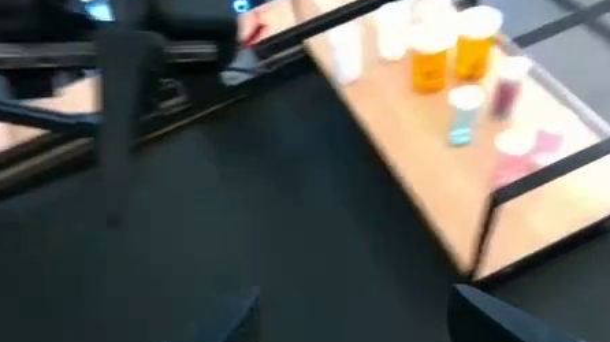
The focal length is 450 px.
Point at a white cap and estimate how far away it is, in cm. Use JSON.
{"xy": [482, 18], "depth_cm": 47.1}
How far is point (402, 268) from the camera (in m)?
0.46
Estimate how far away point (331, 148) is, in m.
0.56
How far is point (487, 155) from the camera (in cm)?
46.4
